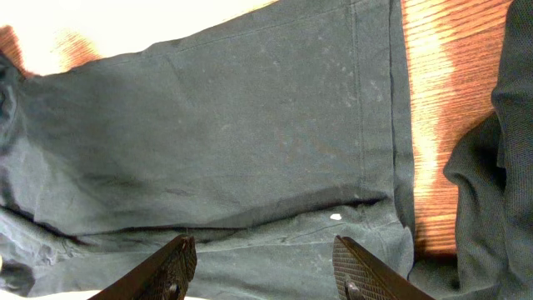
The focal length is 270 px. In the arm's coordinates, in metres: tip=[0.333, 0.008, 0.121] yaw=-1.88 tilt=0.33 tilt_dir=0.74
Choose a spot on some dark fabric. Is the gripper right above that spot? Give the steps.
Dark fabric: pixel (489, 167)
Where the gripper would land: (311, 150)
Offset right in the picture ≈ 0.112 m
Offset up in the picture ≈ 0.004 m
Picture right, in the arm's axes = (cos(yaw), sin(yaw)) = (cos(-1.88), sin(-1.88)) = (-0.304, -0.953)
Picture up, in the arm's axes = (-sin(yaw), cos(yaw)) = (0.953, -0.304)
Move = offset right × picture right + offset up × picture up = 0.112 × (-0.304, -0.953) + 0.004 × (0.953, -0.304) = (-0.030, -0.108) m
Target = tip + move = (0.333, 0.008) + (-0.030, -0.108) = (0.303, -0.100) m
Distance to move = √((-0.030)² + (-0.108)²) = 0.112 m
Lined up (within 0.02 m)? 0.112 ≥ 0.02, so no
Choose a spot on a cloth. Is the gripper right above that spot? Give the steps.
Cloth: pixel (222, 137)
Where the gripper would land: (311, 150)
Offset right in the picture ≈ -0.079 m
Offset up in the picture ≈ 0.006 m
Picture right, in the arm's axes = (cos(yaw), sin(yaw)) = (cos(-1.88), sin(-1.88)) = (-0.304, -0.953)
Picture up, in the arm's axes = (-sin(yaw), cos(yaw)) = (0.953, -0.304)
Move = offset right × picture right + offset up × picture up = -0.079 × (-0.304, -0.953) + 0.006 × (0.953, -0.304) = (0.030, 0.073) m
Target = tip + move = (0.333, 0.008) + (0.030, 0.073) = (0.363, 0.081) m
Distance to move = √(0.030² + 0.073²) = 0.079 m
Lined up (within 0.02 m)? 0.079 ≥ 0.02, so no
